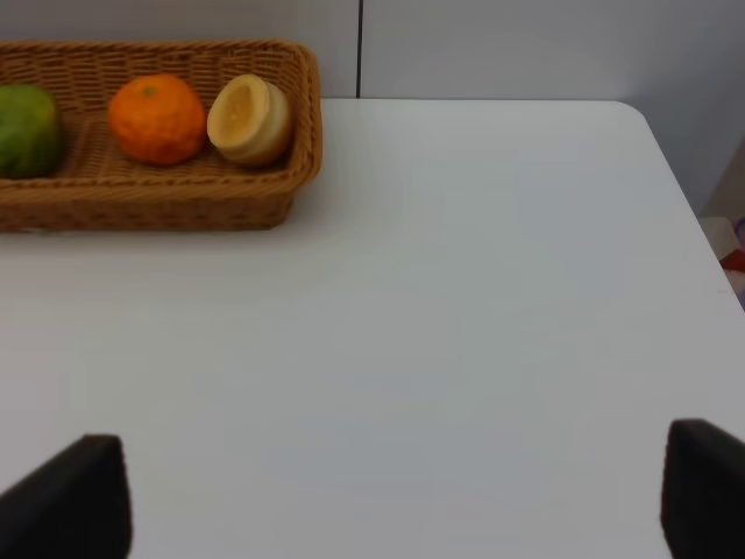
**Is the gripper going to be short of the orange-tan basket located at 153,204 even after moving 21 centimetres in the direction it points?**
yep

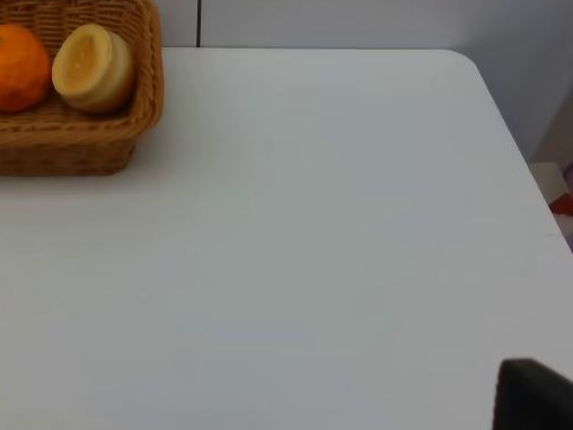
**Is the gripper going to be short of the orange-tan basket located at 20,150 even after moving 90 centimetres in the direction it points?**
nope

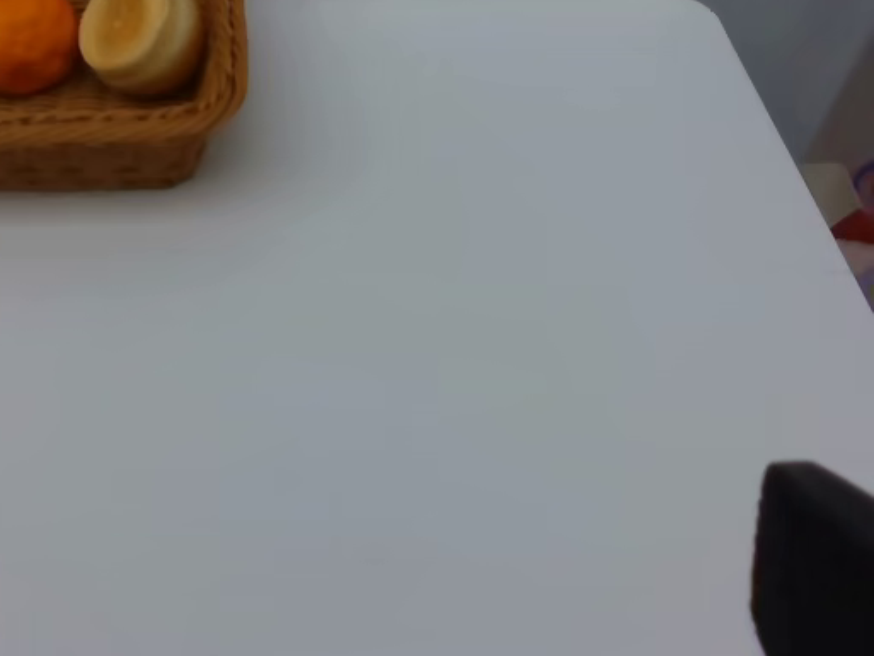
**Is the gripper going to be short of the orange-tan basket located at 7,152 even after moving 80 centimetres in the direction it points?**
nope

